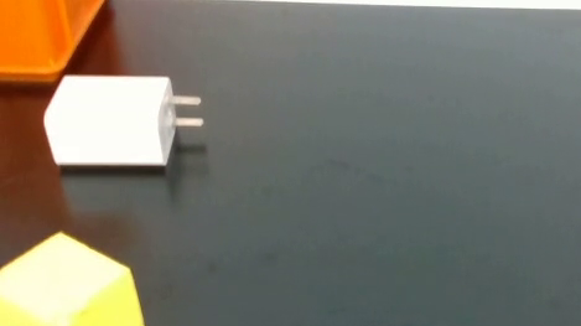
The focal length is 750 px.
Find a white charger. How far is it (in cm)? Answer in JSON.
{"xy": [110, 122], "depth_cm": 36.9}
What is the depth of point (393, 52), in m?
0.500
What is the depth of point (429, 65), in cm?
49.1
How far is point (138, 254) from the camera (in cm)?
33.6
